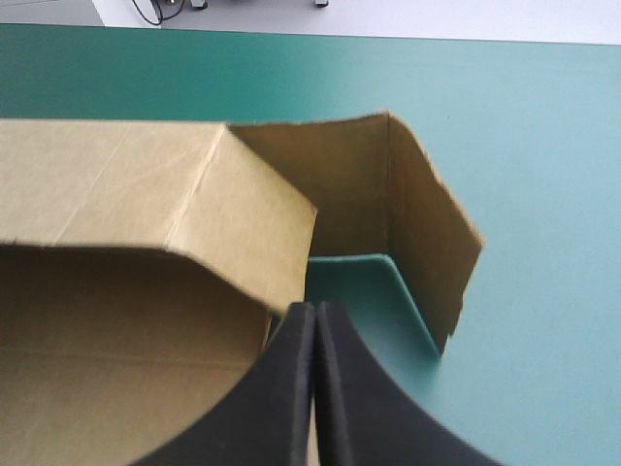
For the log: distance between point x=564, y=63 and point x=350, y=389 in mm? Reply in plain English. Roughly 600 mm.
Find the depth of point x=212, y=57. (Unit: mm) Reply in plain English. Its depth is about 629 mm.
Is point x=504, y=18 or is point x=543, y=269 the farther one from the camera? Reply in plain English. Probably point x=504, y=18.
